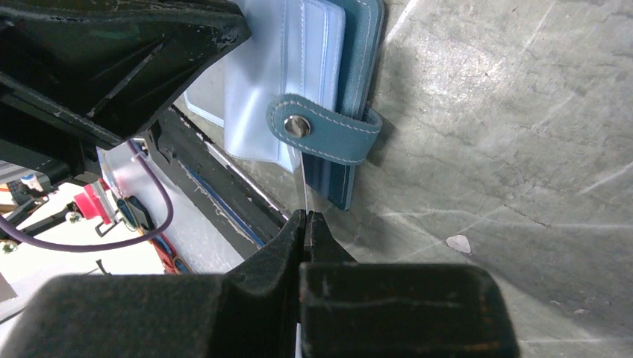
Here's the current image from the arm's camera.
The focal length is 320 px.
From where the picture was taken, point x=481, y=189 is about 4.5 in away.
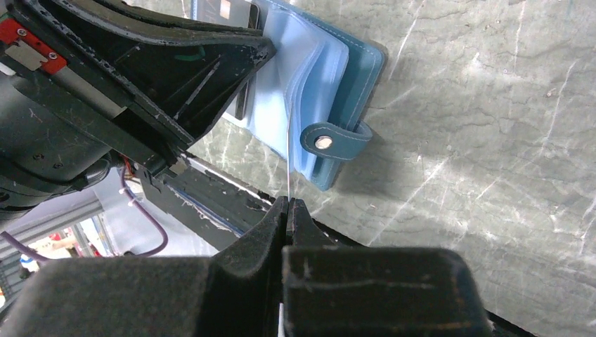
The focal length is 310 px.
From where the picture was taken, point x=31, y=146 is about 5.2 in away.
